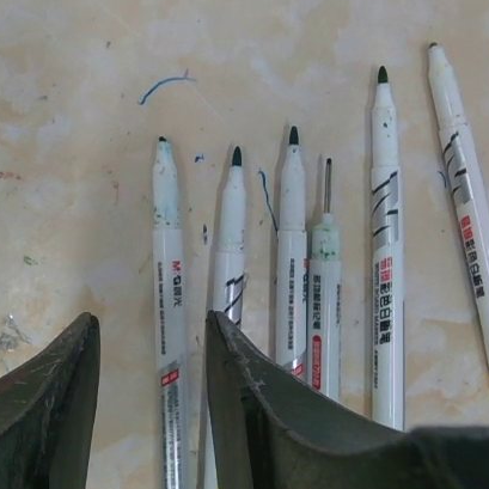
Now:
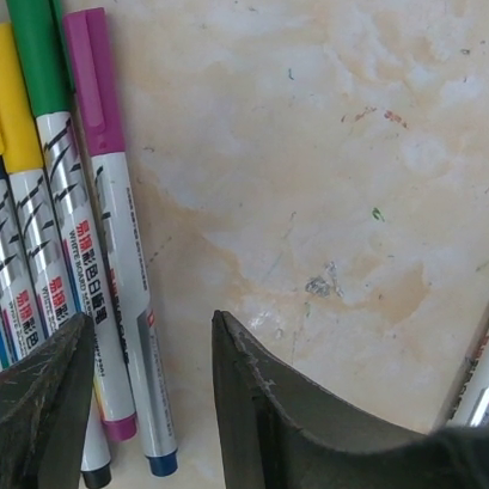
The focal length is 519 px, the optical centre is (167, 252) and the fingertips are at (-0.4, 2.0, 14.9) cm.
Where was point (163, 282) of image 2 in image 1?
out of view
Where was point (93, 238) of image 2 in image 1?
out of view
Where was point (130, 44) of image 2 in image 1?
out of view
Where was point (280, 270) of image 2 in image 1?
out of view
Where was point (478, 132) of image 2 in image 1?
[85, 157]
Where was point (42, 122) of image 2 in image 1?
out of view
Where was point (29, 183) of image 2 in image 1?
out of view
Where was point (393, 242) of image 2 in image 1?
[54, 278]
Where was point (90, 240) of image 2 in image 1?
out of view
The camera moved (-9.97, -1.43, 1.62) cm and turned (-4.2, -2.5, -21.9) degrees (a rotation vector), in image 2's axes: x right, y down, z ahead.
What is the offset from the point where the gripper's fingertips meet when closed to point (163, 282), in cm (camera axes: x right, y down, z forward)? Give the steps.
In image 1: out of view, so can't triangulate
Depth ≈ 16.1 cm
Right of the camera = (x - centre x) * depth / focal length = (163 - 167) * 16.1 / 519 = -0.1 cm
Down from the camera = (y - centre y) * depth / focal length = (282 - 252) * 16.1 / 519 = 0.9 cm
Offset = (right, down, depth) - fingertips = (-0.1, 0.9, 16.1) - (-0.4, 2.0, 14.9) = (0.3, -1.1, 1.2) cm
Between the fingers? no
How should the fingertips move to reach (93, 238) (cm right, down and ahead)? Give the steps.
In image 1: out of view, so can't triangulate
Depth ≈ 15.1 cm
Right of the camera = (x - centre x) * depth / focal length = (93 - 167) * 15.1 / 519 = -2.2 cm
Down from the camera = (y - centre y) * depth / focal length = (238 - 252) * 15.1 / 519 = -0.4 cm
Offset = (right, down, depth) - fingertips = (-2.2, -0.4, 15.1) - (-0.4, 2.0, 14.9) = (-1.8, -2.4, 0.2) cm
Between the fingers? no
